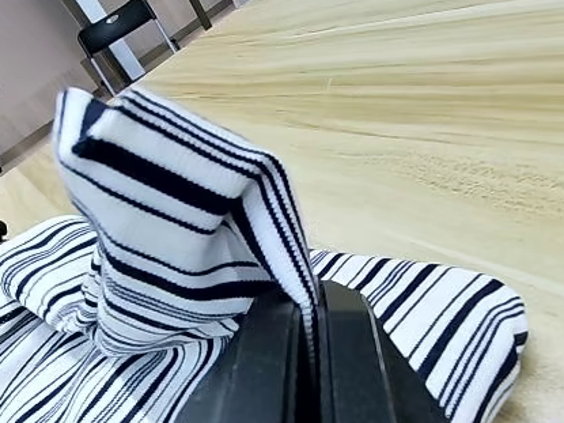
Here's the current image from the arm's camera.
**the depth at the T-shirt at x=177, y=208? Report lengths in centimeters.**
8

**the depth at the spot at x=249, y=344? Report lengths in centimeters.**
7

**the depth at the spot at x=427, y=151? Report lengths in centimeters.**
20

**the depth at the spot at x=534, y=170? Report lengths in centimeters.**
16

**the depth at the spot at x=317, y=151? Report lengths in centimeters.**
26

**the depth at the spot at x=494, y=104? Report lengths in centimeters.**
21

